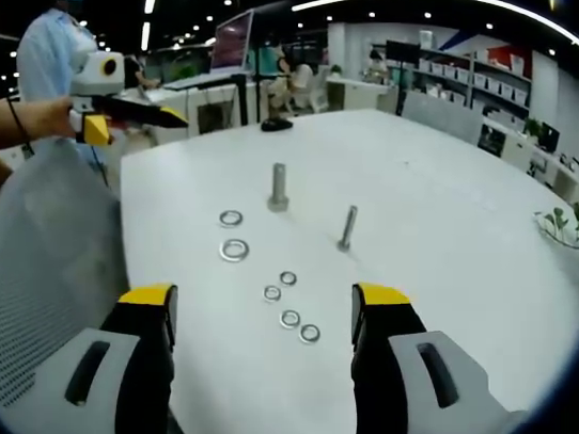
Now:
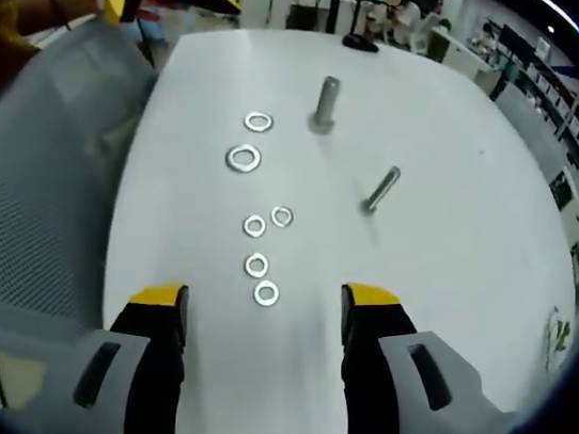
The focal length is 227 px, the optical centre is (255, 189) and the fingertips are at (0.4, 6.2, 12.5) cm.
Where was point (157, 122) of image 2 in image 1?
[141, 240]
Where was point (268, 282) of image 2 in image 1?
[304, 326]
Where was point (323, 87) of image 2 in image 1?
[273, 174]
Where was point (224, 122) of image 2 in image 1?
[203, 226]
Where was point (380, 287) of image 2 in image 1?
[390, 287]
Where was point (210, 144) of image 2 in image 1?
[201, 247]
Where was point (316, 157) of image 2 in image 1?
[287, 229]
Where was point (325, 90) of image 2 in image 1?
[275, 175]
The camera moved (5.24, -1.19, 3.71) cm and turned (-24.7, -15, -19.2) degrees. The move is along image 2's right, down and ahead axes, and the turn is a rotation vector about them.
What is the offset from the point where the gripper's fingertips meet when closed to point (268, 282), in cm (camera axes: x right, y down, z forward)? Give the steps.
Same point in image 1: (304, 326)
Lens distortion: large, but it has little effect on this depth
Corrected for the turn = (304, 326) rotated by (24.7, 15, 19.2) degrees = (328, 237)
Disparity in x = 328 − 268 = 60 px
Pixels from centre = 328 − 255 = 73 px
Depth = (focal length × move right − pixels from centre × move ahead) ÷ disparity = (227 × 5.24 − 73 × 3.71) ÷ 60 = (1189.48 − 270.83) ÷ 60 = 918.65 ÷ 60 = 15.3 cm
Right of the camera ≈ 1.0 cm
Down from the camera ≈ 6.7 cm
Offset = (right, down, depth) − fingertips = (1.0, 6.7, 15.3) − (0.4, 6.2, 12.5) = (0.6, 0.5, 2.8) cm
Is that point where the fingertips would close? no
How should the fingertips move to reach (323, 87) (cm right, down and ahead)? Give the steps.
Same point in image 1: (273, 174)
Lens distortion: too large to triangulate
Estimated depth ≈ 21.3 cm
Right of the camera ≈ 7.1 cm
Down from the camera ≈ -10.6 cm
Offset = (right, down, depth) − fingertips = (7.1, -10.6, 21.3) − (0.4, 6.2, 12.5) = (6.7, -16.8, 8.8) cm
Is that point where the fingertips would close? no
